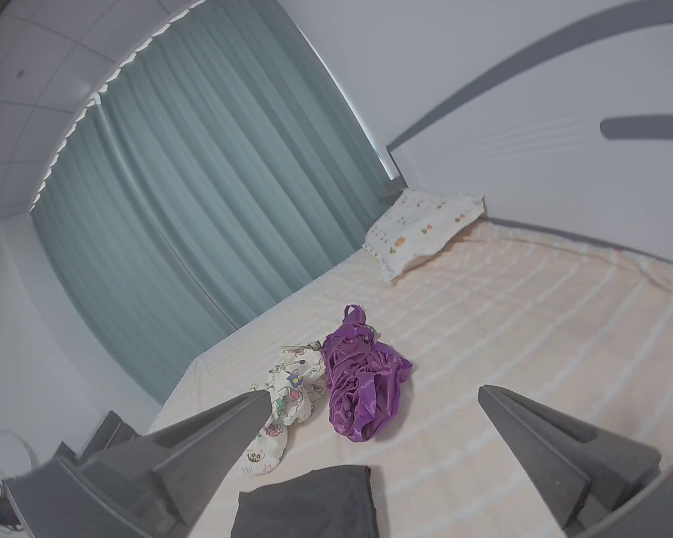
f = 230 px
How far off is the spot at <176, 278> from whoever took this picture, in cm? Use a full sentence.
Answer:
The depth of the spot at <176, 278> is 172.1 cm.
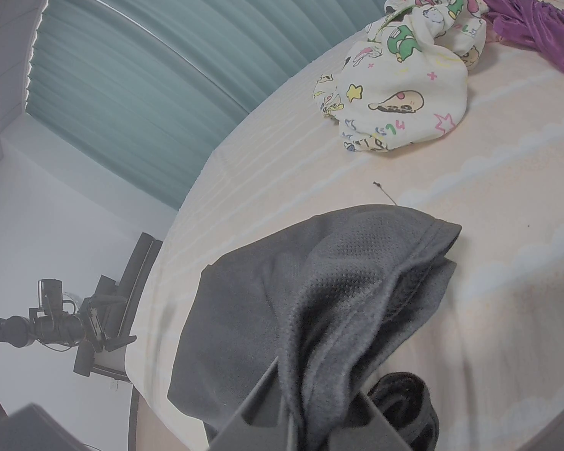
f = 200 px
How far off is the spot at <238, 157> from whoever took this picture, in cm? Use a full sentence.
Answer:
The depth of the spot at <238, 157> is 62.2 cm.
